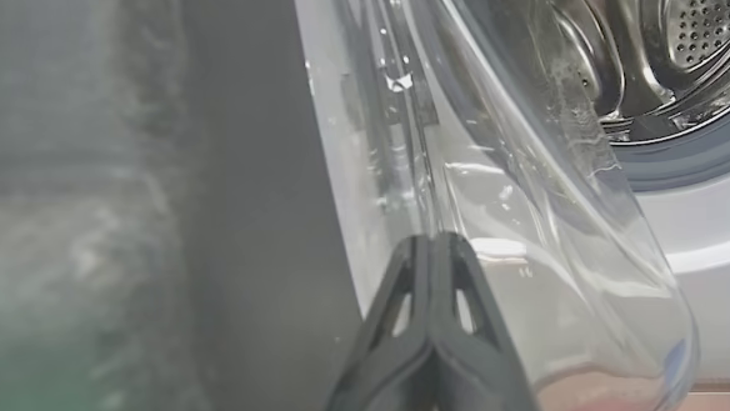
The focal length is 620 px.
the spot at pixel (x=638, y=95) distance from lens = 83.1 cm
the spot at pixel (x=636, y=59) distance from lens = 81.3 cm
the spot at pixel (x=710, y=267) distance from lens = 51.9 cm
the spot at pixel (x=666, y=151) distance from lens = 50.8 cm
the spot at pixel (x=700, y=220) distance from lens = 51.7 cm
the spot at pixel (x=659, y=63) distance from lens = 80.8 cm
